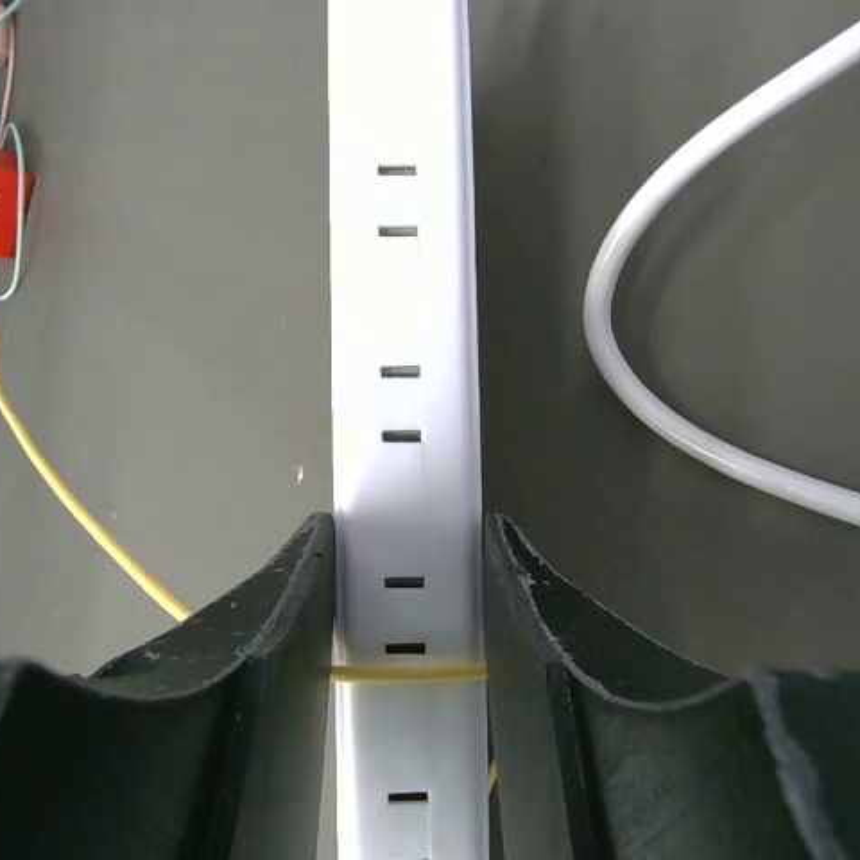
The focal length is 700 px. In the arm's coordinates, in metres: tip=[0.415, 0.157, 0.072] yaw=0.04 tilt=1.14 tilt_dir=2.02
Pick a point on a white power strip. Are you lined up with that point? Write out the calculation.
White power strip: at (405, 384)
Where the gripper would land, going straight down: (414, 531)
Offset right in the image ≈ 0.008 m
Offset up in the image ≈ 0.030 m
Image right, in the arm's axes = (cos(yaw), sin(yaw)) = (cos(0.04), sin(0.04)) = (0.999, 0.040)
Image up, in the arm's axes = (-sin(yaw), cos(yaw)) = (-0.040, 0.999)
Move = offset right × image right + offset up × image up = 0.008 × (0.999, 0.040) + 0.030 × (-0.040, 0.999) = (0.007, 0.030) m
Goal = tip + move = (0.415, 0.157) + (0.007, 0.030) = (0.422, 0.187) m
Length of the move = √(0.007² + 0.030²) = 0.031 m
Lined up (within 0.02 m)? 0.031 ≥ 0.02, so no
